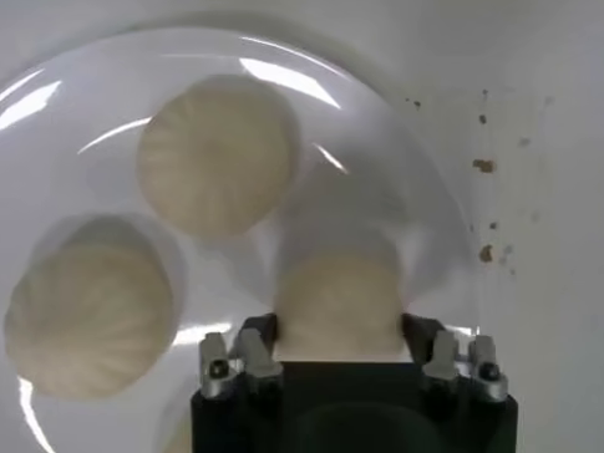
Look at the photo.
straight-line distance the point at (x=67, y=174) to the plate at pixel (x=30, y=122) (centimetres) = 3
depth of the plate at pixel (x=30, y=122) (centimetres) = 23
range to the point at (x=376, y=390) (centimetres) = 15
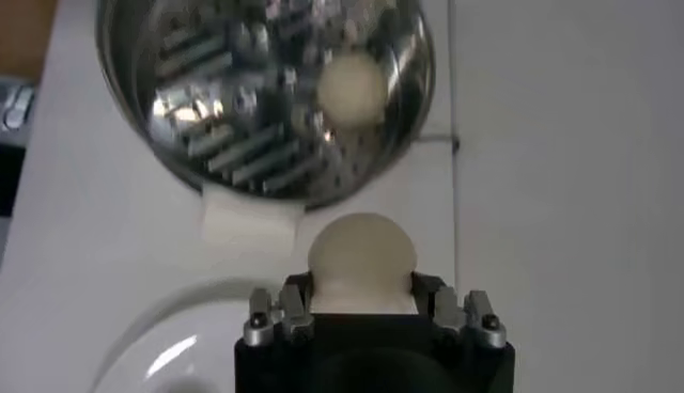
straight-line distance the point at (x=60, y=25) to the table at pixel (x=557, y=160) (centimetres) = 83
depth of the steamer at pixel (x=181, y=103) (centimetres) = 37
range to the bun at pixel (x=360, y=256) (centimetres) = 23
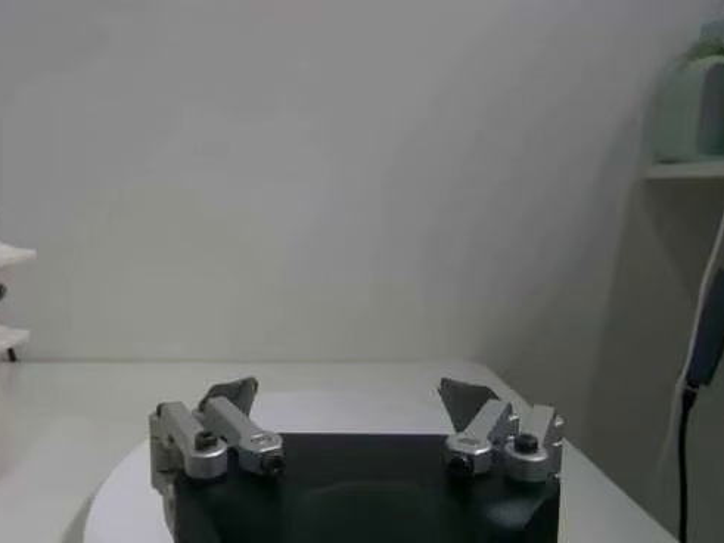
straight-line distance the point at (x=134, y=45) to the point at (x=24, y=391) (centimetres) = 44
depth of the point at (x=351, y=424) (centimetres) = 50
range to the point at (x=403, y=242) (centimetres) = 66
